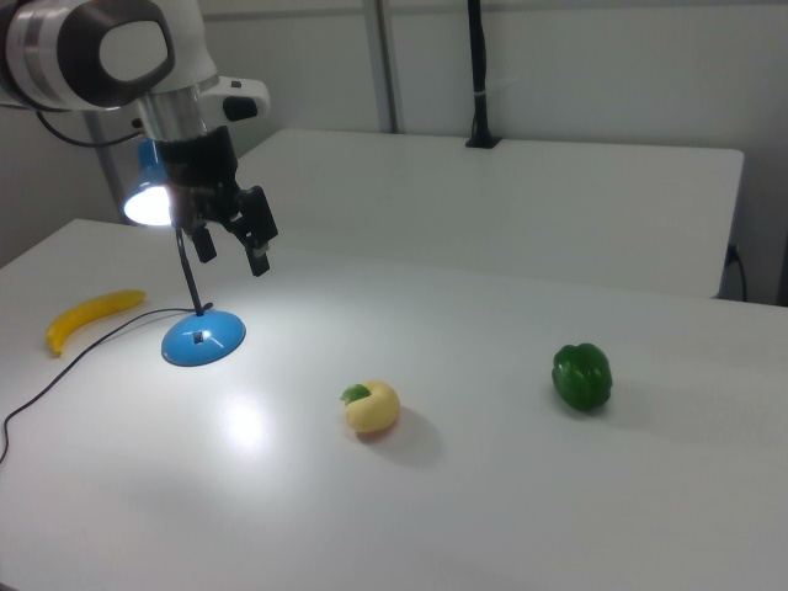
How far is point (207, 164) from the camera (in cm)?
76.7
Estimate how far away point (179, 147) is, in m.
0.76
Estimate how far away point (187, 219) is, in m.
0.84
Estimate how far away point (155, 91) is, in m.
0.73
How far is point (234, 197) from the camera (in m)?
0.79
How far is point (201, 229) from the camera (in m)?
0.87
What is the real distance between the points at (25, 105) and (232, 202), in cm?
21.2
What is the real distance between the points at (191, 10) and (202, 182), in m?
0.17
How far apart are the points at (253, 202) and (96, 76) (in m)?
0.20
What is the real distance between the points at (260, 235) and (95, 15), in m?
0.26
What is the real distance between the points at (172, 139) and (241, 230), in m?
0.12
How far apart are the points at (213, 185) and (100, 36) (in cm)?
20.2
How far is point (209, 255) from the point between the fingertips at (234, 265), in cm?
4.3
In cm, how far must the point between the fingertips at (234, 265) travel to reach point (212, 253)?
4.3
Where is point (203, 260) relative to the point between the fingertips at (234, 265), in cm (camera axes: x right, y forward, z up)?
-4.0, 1.6, 0.6
